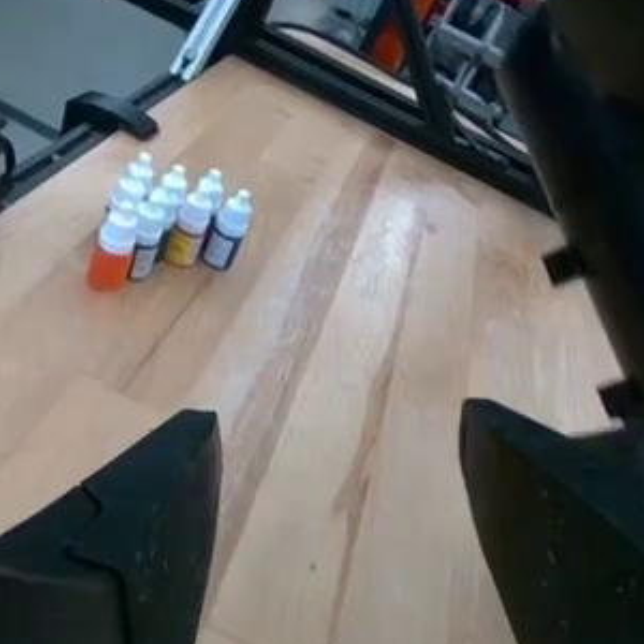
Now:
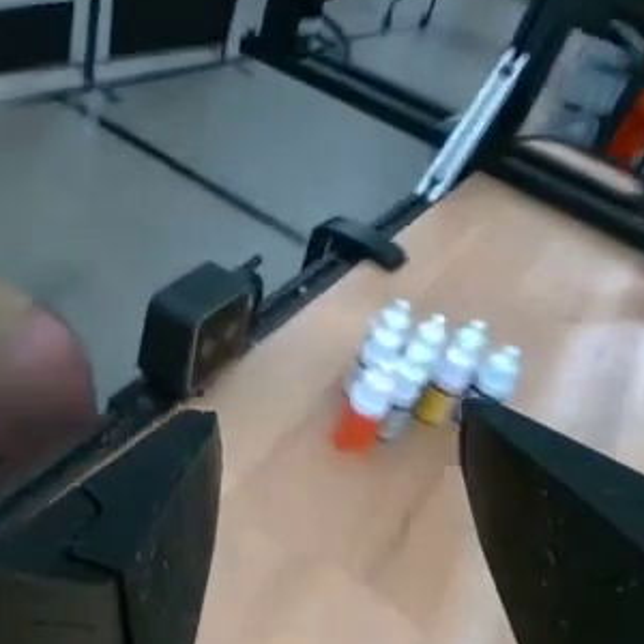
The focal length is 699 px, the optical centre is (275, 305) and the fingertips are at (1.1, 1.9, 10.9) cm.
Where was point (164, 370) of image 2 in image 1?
out of view
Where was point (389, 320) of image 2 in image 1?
[134, 171]
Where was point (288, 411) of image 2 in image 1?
[41, 260]
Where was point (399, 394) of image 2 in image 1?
[143, 233]
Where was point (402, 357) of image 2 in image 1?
[145, 201]
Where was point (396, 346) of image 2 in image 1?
[140, 193]
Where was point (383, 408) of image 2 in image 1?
[129, 247]
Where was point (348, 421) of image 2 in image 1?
[98, 263]
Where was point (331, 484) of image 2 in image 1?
[85, 319]
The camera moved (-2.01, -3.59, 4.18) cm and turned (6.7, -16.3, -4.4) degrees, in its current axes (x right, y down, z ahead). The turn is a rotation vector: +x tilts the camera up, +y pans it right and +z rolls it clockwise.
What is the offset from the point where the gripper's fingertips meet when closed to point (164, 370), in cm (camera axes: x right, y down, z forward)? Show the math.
Match in image 1: out of view, so can't triangulate
Depth by eye ≈ 30.7 cm
Right of the camera = (x - centre x) * depth / focal length = (164 - 275) * 30.7 / 699 = -4.9 cm
Down from the camera = (y - centre y) * depth / focal length = (370 - 305) * 30.7 / 699 = 2.9 cm
From the fingertips = (right, down, depth) - fingertips = (-4.9, 2.9, 30.7) - (1.1, 1.9, 10.9) = (-6.0, 1.0, 19.8) cm
Would the fingertips close on that exact spot? no
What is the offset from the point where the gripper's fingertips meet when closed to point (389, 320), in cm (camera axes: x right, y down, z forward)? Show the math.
Match in image 1: (134, 171)
Lens distortion: small
Corrected for the turn = (134, 171) rotated by (-6.7, 16.3, 4.4) degrees = (343, 253)
Shift in y = 253 - 320 = -67 px
Pixels from centre = 253 - 305 = -52 px
Depth = (focal length * move down - pixels from centre * move ahead) / shift = (699 * (-3.59) - (-52) * 4.18) / (-67) = (-2509.41 - (-217.36)) / (-67) = -2292.05 / (-67) = 34.2 cm
Right of the camera = (x - centre x) * depth / focal length = (389 - 275) * 34.2 / 699 = 5.6 cm
Down from the camera = (y - centre y) * depth / focal length = (320 - 305) * 34.2 / 699 = 0.7 cm
From the fingertips = (right, down, depth) - fingertips = (5.6, 0.7, 34.2) - (1.1, 1.9, 10.9) = (4.5, -1.2, 23.3) cm
Would the fingertips close on that exact spot? no
